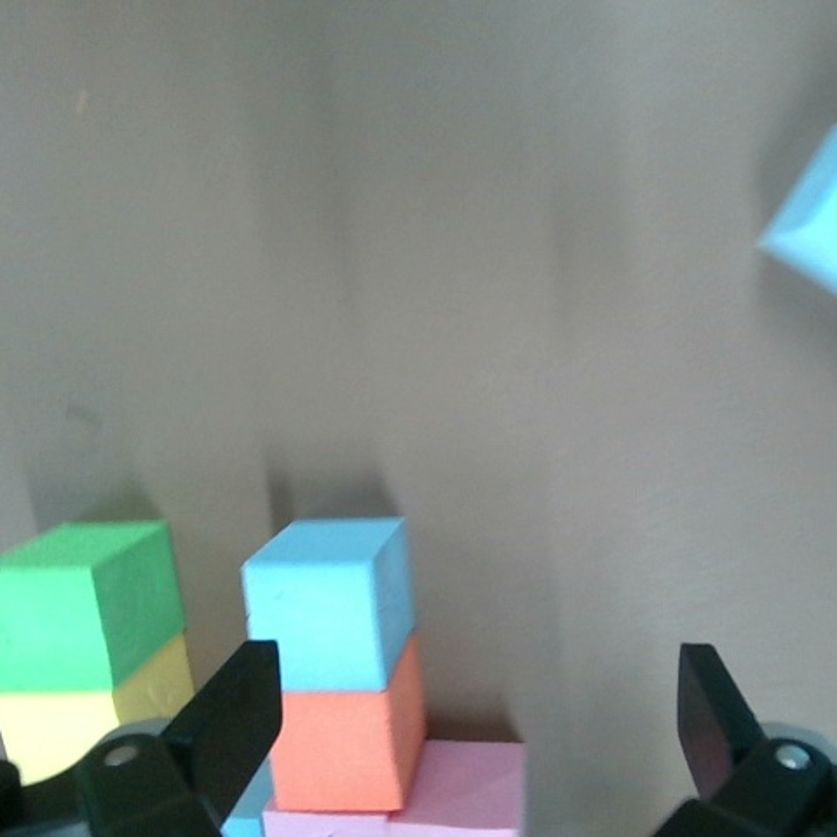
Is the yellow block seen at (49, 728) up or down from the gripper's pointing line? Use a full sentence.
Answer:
In gripper coordinates, pointing straight at the yellow block seen at (49, 728) requires the gripper to move down.
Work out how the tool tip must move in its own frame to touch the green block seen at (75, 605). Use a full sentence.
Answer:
The hand-frame displacement from the fingertips to the green block seen at (75, 605) is 19.1 centimetres to the left, 3.1 centimetres down and 13.6 centimetres forward.
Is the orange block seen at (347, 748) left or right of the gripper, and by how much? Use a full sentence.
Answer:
The left/right displacement of the orange block seen at (347, 748) relative to the tool tip is 6.8 centimetres to the left.
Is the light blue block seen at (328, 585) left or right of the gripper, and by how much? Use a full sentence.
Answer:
The left/right displacement of the light blue block seen at (328, 585) relative to the tool tip is 7.2 centimetres to the left.
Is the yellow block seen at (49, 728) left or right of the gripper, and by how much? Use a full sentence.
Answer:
The left/right displacement of the yellow block seen at (49, 728) relative to the tool tip is 21.2 centimetres to the left.
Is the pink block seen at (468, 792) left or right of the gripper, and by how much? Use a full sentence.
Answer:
The left/right displacement of the pink block seen at (468, 792) relative to the tool tip is 1.6 centimetres to the left.
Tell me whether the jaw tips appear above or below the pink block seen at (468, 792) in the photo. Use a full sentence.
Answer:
In the photo, the jaw tips are above the pink block seen at (468, 792).
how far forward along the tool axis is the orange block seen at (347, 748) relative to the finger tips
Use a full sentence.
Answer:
Looking down the gripper's axis, the fingertips are behind the orange block seen at (347, 748) by 12.9 centimetres.
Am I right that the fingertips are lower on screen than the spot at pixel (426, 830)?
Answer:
No.
